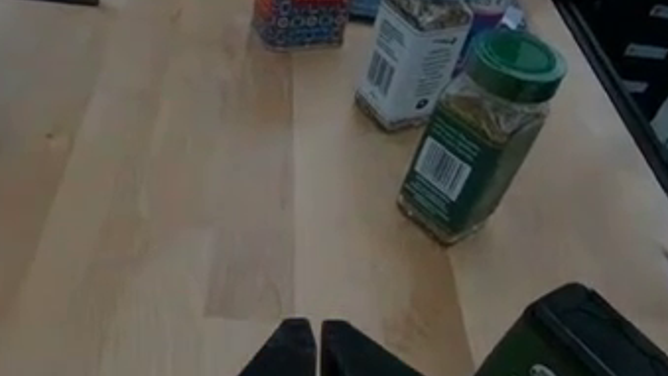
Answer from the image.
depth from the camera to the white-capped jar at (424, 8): 0.361 metres
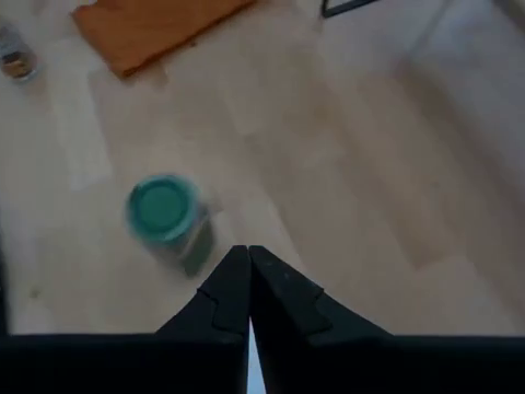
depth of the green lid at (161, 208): 0.211 metres
